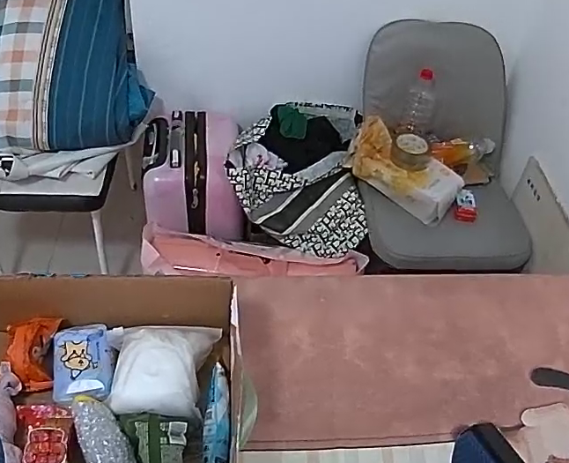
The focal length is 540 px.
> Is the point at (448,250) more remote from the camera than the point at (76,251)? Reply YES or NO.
NO
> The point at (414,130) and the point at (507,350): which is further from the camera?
The point at (414,130) is the farther one.
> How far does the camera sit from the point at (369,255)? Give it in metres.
About 1.27 m.
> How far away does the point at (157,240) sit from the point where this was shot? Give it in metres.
It's roughly 1.26 m from the lens.
